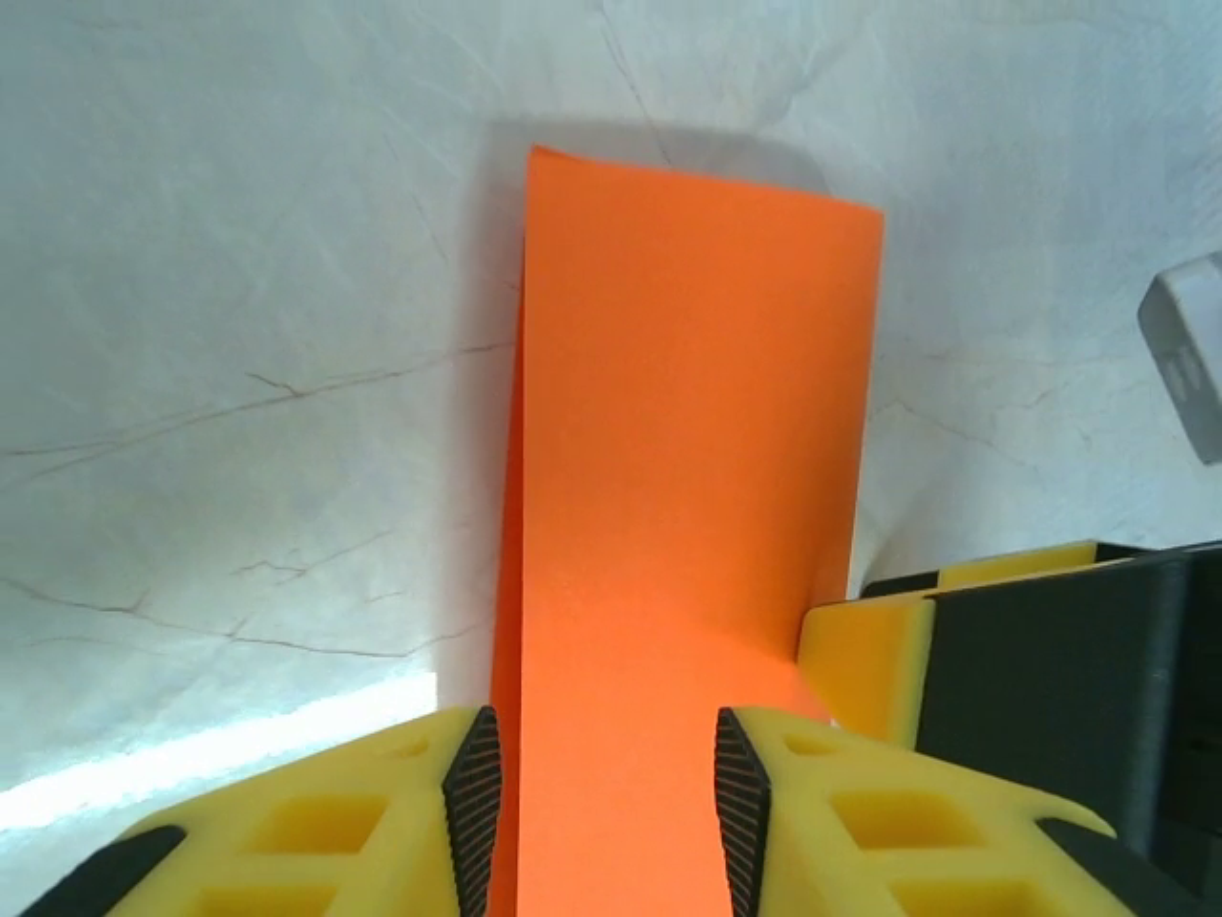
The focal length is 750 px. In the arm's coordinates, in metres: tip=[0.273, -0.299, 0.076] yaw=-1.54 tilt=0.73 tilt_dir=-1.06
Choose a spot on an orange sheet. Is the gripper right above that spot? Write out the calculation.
Orange sheet: at (697, 310)
Where the gripper would land: (409, 620)
Error right in the image ≈ 0.062 m
Error up in the image ≈ 0.056 m
Image right, in the arm's axes = (cos(yaw), sin(yaw)) = (cos(-1.54), sin(-1.54)) = (0.031, -1.000)
Image up, in the arm's axes = (-sin(yaw), cos(yaw)) = (1.000, 0.031)
Move = error right · image right + error up · image up = 0.062 · (0.031, -1.000) + 0.056 · (1.000, 0.031) = (0.058, -0.060) m
New position = tip + move = (0.273, -0.299) + (0.058, -0.060) = (0.331, -0.359) m
Distance to move = √(0.058² + (-0.060)²) = 0.083 m
Lined up (within 0.02 m)? 0.083 ≥ 0.02, so no
